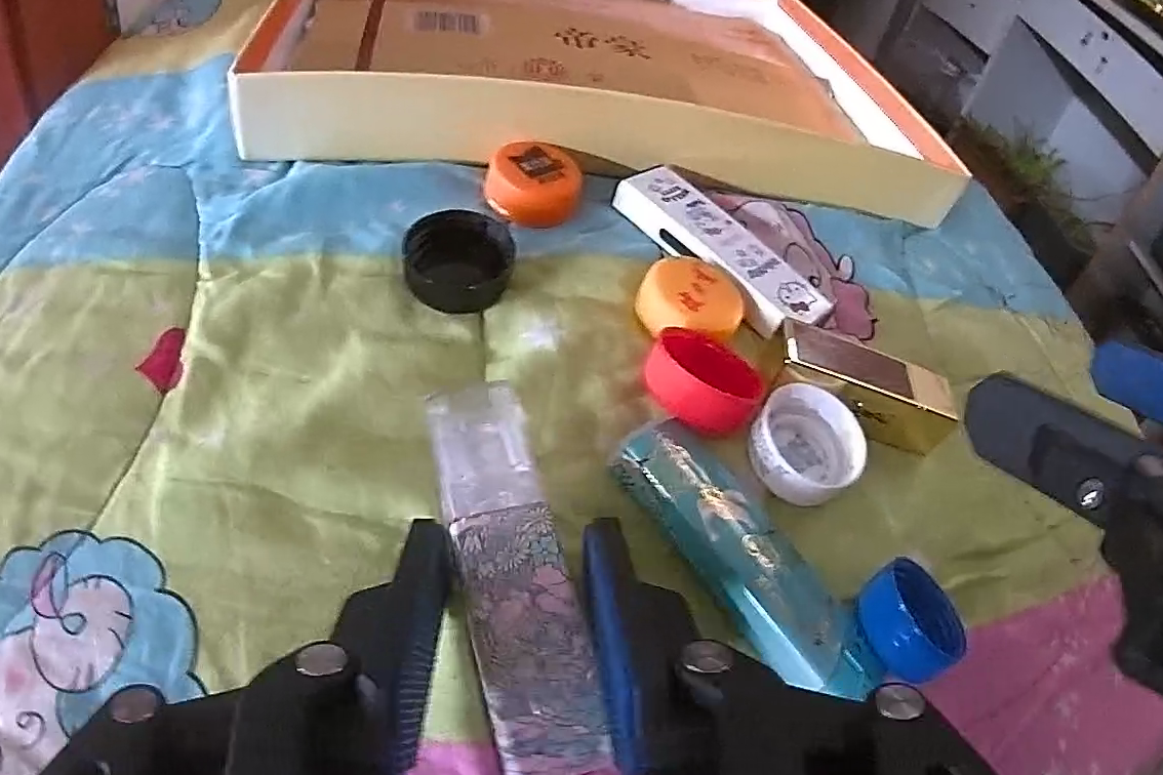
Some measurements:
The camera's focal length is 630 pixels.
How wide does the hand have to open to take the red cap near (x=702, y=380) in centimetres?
About 3.0 cm

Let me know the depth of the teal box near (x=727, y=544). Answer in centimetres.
About 12.5 cm

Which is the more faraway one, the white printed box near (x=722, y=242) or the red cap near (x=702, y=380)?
The white printed box

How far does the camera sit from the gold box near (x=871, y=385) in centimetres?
About 15.3 cm

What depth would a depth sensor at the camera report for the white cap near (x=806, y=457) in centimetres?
About 15.0 cm

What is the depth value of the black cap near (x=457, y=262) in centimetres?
About 16.9 cm

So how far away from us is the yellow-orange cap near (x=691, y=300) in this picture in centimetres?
About 16.7 cm

